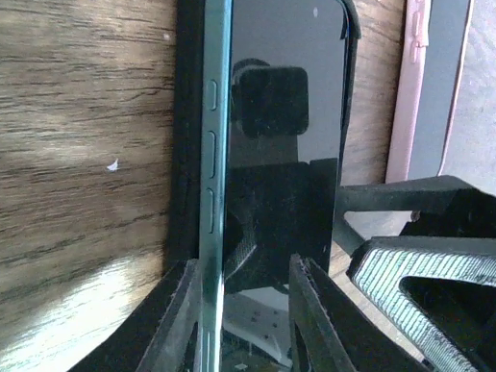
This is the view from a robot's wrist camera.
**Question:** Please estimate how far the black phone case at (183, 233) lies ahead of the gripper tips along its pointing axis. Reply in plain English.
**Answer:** To be level with the black phone case at (183, 233), the gripper must still advance 1.4 centimeters.

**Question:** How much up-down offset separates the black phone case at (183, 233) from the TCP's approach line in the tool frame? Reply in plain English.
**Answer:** In the end effector frame, the vertical misalignment between the approach axis and the black phone case at (183, 233) is 0.4 centimeters up.

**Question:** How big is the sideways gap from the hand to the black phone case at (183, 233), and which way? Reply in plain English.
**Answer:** The side offset from the fingertips to the black phone case at (183, 233) works out to 1.8 centimeters to the left.

